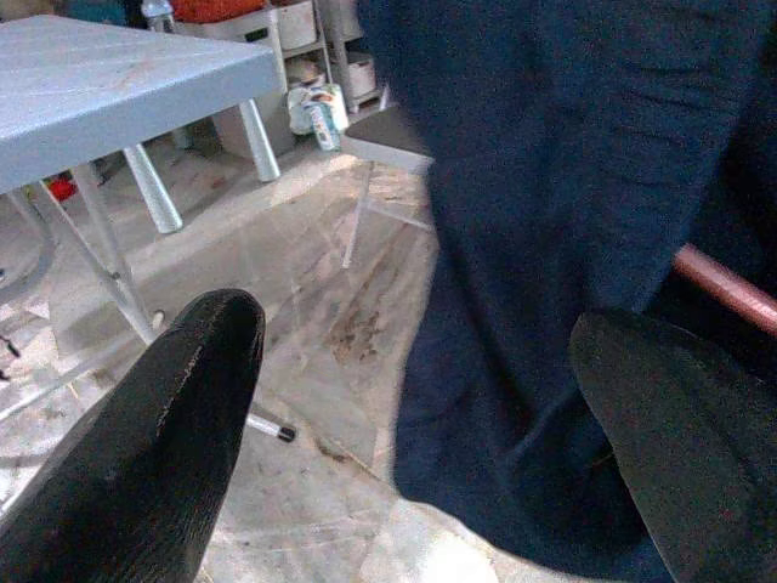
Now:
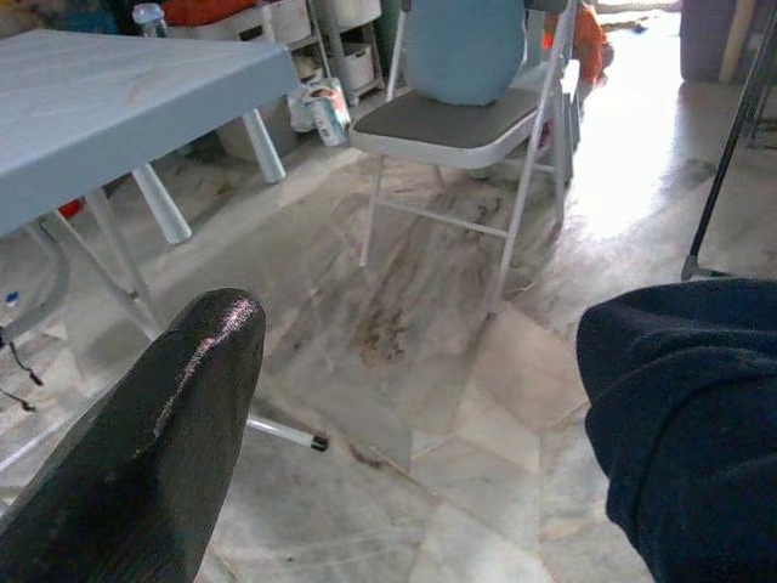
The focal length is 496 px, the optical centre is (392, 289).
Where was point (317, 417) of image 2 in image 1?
[287, 409]
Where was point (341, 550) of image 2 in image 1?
[297, 538]
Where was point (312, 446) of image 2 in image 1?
[279, 436]
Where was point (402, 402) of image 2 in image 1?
[370, 400]
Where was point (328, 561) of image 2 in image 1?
[283, 547]
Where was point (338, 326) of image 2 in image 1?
[315, 323]
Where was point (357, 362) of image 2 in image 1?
[331, 359]
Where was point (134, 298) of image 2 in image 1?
[115, 279]
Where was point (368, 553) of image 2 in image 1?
[323, 542]
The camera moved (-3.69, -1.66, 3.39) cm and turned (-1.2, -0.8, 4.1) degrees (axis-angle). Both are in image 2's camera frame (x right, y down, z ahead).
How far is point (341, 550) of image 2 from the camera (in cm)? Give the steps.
Same point in image 1: (297, 538)
Lens distortion: small
With the camera's turn undone = (297, 538) rotated by (1.2, 0.8, -4.1) degrees = (323, 530)
Parallax in y = 530 - 550 = -20 px
Pixels from centre = 530 - 289 = 241 px
Depth = (focal length * move down - pixels from centre * move ahead) / parallax = (496 * (-1.66) - 241 * 3.39) / (-20) = (-823.36 - 816.99) / (-20) = -1640.35 / (-20) = 82.0 cm
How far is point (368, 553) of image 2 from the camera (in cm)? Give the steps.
Same point in image 1: (323, 542)
Lens distortion: small
With the camera's turn undone = (323, 542) rotated by (1.2, 0.8, -4.1) degrees = (348, 533)
Parallax in x = 348 - 368 = -20 px
Pixels from centre = 348 - 392 = -44 px
Depth = (focal length * move right - pixels from centre * move ahead) / parallax = (496 * (-3.69) - (-44) * 3.39) / (-20) = (-1830.24 - (-149.16)) / (-20) = -1681.08 / (-20) = 84.1 cm
